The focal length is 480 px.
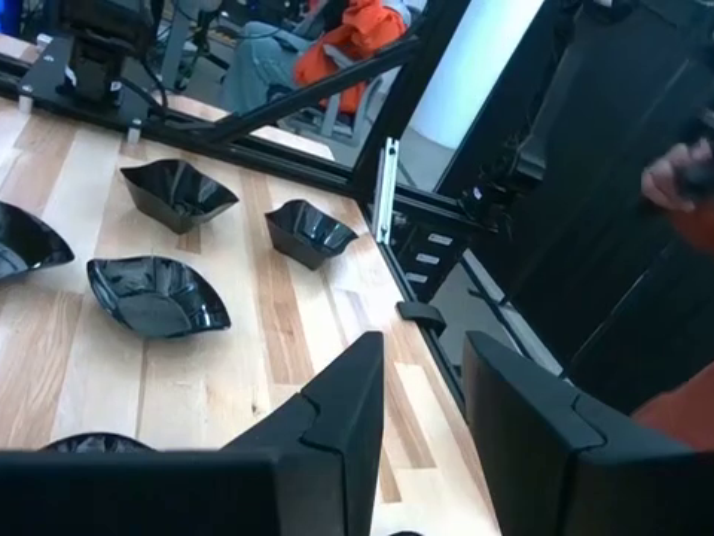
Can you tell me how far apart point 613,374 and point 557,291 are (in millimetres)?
479

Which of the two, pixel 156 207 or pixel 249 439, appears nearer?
pixel 249 439

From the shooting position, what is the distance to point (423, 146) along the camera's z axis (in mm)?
3655

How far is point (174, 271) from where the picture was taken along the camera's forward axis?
1.279 feet

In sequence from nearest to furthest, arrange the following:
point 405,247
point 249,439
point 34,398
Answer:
point 249,439
point 34,398
point 405,247

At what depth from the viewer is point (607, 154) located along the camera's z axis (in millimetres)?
2163

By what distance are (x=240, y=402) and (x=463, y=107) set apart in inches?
135.87

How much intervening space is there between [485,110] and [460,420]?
2.955 metres

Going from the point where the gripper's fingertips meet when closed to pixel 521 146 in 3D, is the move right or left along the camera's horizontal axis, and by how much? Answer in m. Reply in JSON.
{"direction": "right", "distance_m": 0.241}

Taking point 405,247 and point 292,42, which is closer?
point 405,247

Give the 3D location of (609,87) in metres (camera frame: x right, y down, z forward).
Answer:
(1.181, -0.847, 2.188)

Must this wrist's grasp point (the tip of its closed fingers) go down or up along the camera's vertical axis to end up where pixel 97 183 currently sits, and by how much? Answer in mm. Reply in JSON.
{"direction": "up", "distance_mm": 104}

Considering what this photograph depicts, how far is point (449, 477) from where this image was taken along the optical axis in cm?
37.8

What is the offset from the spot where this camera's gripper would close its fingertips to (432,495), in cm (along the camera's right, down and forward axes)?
(4.1, 15.1, 24.9)

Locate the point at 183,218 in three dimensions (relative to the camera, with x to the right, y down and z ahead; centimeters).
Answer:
(-16.5, -4.8, 47.1)

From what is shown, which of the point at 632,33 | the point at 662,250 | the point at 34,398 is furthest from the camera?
the point at 632,33

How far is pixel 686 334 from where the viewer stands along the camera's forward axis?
5.807 feet

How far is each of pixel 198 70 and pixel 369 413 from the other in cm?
329.3

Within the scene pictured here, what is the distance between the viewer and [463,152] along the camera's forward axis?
3200mm

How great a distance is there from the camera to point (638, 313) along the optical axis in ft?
6.370

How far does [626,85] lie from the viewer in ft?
6.925

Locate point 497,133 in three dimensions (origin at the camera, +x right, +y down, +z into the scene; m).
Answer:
(0.866, -0.828, 2.922)

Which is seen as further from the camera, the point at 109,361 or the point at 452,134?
the point at 452,134

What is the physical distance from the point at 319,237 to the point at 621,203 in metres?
1.962

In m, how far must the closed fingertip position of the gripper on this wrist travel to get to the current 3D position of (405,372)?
0.363

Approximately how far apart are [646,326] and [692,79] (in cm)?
101.3

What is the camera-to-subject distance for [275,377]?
0.388m
